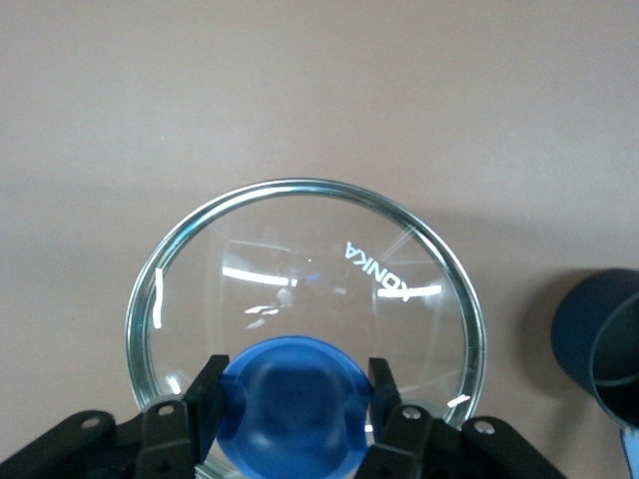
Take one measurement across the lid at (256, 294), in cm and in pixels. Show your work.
True size ≈ 16.8 cm
Endpoints: (133, 287), (479, 308)
Size in pixels = √((479 - 133)² + (308 - 287)²) = 347 px
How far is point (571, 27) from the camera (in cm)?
42.4
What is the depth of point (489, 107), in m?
0.439
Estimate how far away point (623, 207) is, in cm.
45.5
